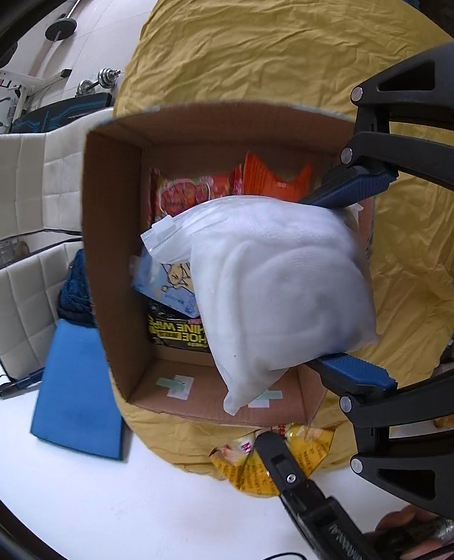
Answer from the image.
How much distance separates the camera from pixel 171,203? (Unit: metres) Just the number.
0.231
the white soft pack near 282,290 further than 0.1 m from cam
No
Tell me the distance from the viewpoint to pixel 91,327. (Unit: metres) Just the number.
0.632
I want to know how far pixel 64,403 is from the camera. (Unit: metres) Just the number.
0.432
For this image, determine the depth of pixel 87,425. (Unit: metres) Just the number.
0.412
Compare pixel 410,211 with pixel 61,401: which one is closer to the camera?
pixel 410,211
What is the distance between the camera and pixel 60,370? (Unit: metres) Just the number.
0.495
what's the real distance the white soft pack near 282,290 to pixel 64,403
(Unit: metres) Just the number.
0.661
